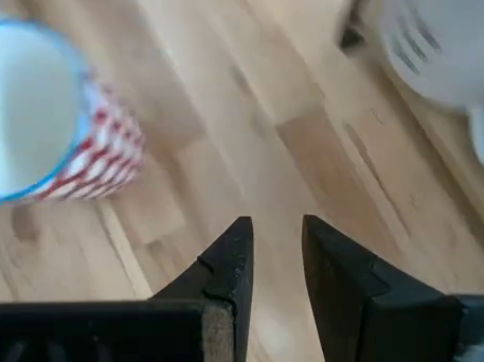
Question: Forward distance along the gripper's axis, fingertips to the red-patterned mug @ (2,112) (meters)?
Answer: 0.083 meters.

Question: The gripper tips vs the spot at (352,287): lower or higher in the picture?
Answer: Higher.

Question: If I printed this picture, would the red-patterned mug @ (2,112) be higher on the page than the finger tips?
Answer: Yes.

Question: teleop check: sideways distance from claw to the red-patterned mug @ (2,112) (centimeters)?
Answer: Left 14.0 centimeters.

